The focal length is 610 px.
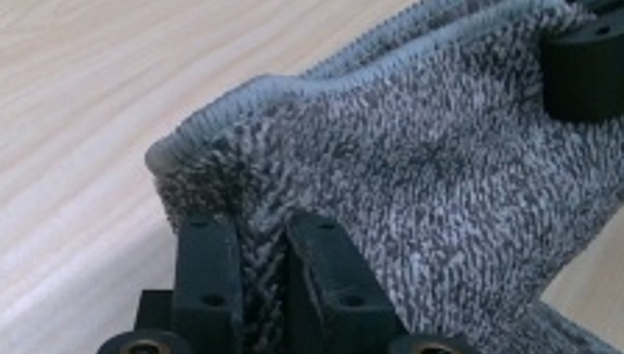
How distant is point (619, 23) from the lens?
5.63 inches

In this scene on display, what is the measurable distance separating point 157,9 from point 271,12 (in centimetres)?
5.9

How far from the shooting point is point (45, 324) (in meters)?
0.167

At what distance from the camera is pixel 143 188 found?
0.698ft

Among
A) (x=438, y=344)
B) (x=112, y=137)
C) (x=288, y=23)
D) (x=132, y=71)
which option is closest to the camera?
(x=438, y=344)

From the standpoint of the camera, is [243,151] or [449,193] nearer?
[243,151]

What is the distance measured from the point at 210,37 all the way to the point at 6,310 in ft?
0.542

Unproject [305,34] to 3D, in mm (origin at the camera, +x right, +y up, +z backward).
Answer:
(-5, 70, -310)

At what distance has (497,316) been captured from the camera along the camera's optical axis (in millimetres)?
126

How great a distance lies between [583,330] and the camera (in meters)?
0.221

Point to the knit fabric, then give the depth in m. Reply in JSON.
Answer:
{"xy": [455, 190], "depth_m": 0.130}

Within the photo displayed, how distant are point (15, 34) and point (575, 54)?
0.217 meters

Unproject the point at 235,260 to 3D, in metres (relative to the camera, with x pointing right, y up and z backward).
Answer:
(-0.012, -0.012, -0.089)

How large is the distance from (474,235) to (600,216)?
4.2 cm

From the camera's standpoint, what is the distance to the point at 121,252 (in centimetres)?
19.2

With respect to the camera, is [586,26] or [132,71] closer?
[586,26]

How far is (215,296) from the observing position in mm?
79

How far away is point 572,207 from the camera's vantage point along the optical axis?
142mm
